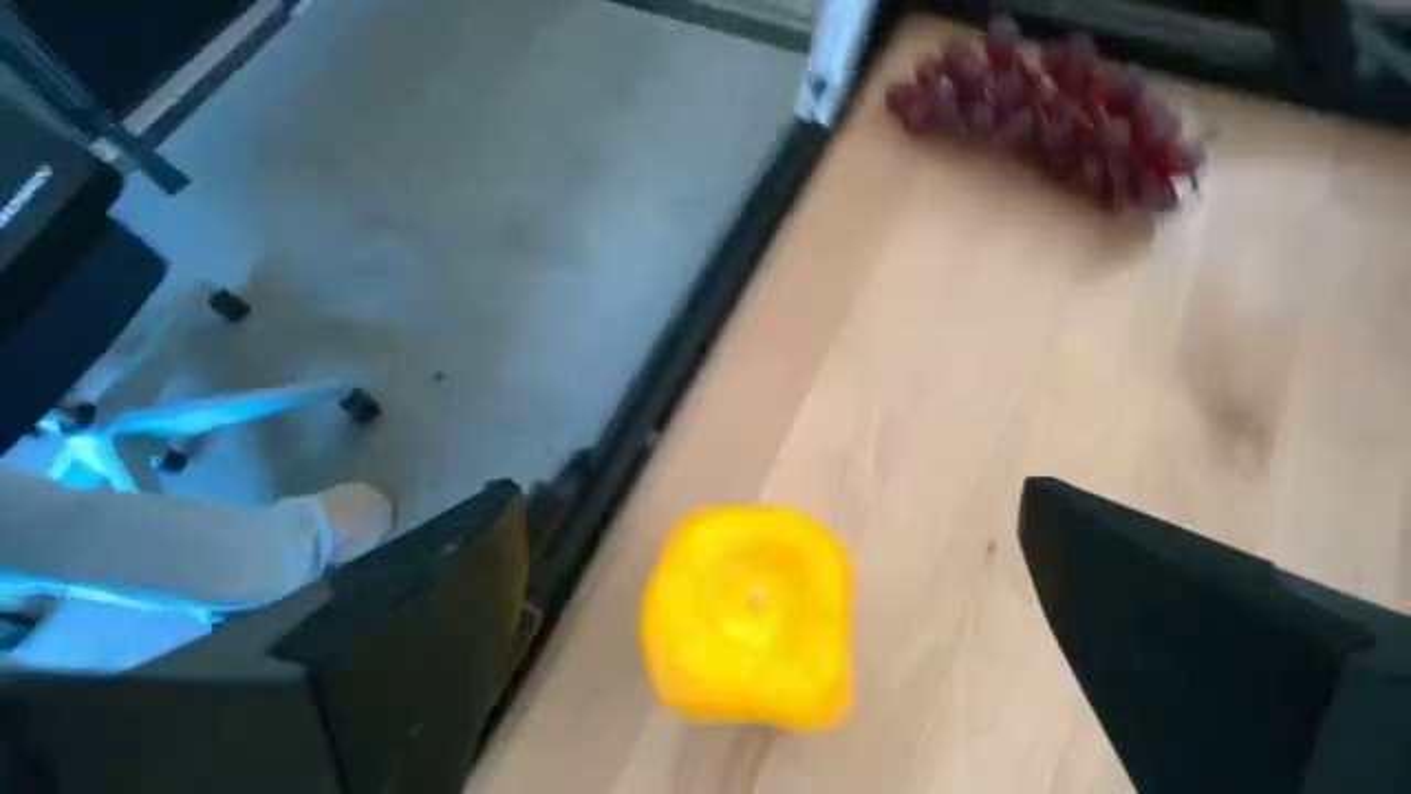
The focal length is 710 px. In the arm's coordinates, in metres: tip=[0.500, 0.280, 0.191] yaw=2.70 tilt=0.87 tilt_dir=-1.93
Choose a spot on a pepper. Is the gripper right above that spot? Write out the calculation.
Pepper: at (750, 616)
Going straight down, the gripper lands at: (773, 652)
Error right in the picture ≈ -0.006 m
Error up in the picture ≈ 0.011 m
Picture right, in the arm's axes = (cos(yaw), sin(yaw)) = (cos(2.70), sin(2.70)) = (-0.904, 0.427)
Picture up, in the arm's axes = (-sin(yaw), cos(yaw)) = (-0.427, -0.904)
Move = error right × picture right + error up × picture up = -0.006 × (-0.904, 0.427) + 0.011 × (-0.427, -0.904) = (0.001, -0.013) m
New position = tip + move = (0.500, 0.280) + (0.001, -0.013) = (0.501, 0.267) m
Length of the move = √(0.001² + (-0.013)²) = 0.013 m
Lined up (within 0.02 m)? 0.013 < 0.02, so yes
